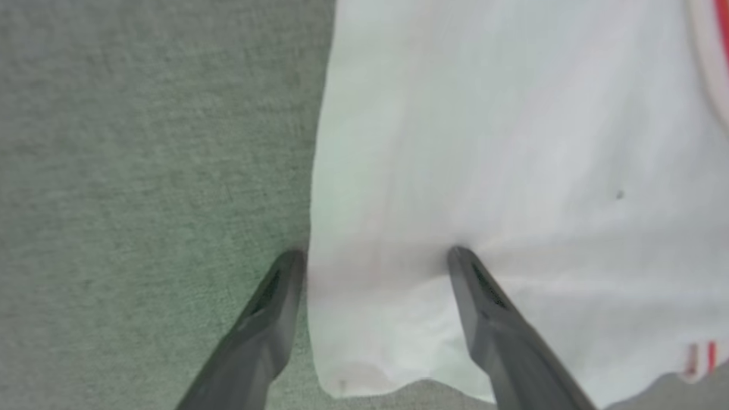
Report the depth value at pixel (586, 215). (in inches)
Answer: ~3.8 inches
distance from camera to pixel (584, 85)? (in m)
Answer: ~0.082 meters
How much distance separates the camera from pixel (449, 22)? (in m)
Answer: ~0.074 meters
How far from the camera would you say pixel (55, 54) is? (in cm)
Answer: ~7.2 centimeters
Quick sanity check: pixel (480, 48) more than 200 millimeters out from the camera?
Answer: no
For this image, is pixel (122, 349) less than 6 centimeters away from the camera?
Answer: no
